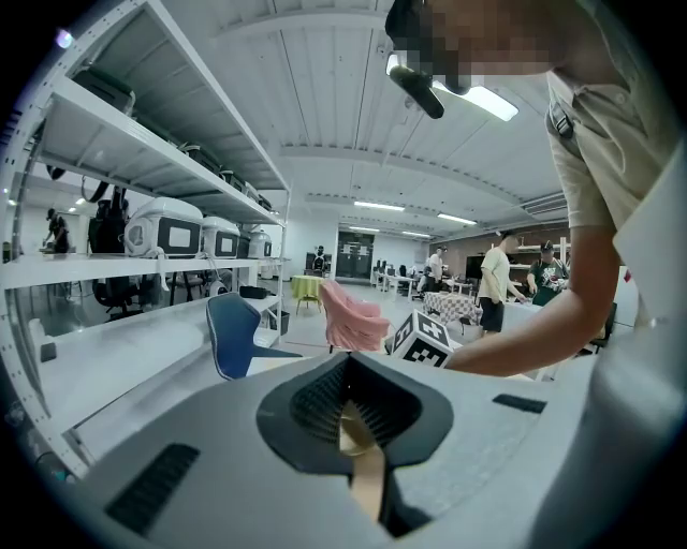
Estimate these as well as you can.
- Which has the lower depth value, the spot at 290,269 or the spot at 439,331?
- the spot at 439,331
- So how far away from us is the spot at 359,164 in this picture? No need to be exact.
- about 2.7m
- Where along the depth axis is the spot at 406,243, counting from the camera? No need to be exact.
- about 4.9m
- So is the spot at 359,342 further from the camera than 0.6m, would you say? Yes or no?
- yes
- Length of the straight line joining the spot at 406,243 and the spot at 359,342? No need to be exact.
- about 4.2m
- Please determine how far apart the spot at 359,164 and the spot at 439,331 are. No need to be exact.
- about 3.3m
- the camera and the spot at 462,174 more than 0.9m apart? Yes or no?
- yes
- The spot at 462,174 to the spot at 287,206, how far? No need to be exact.
- about 3.0m
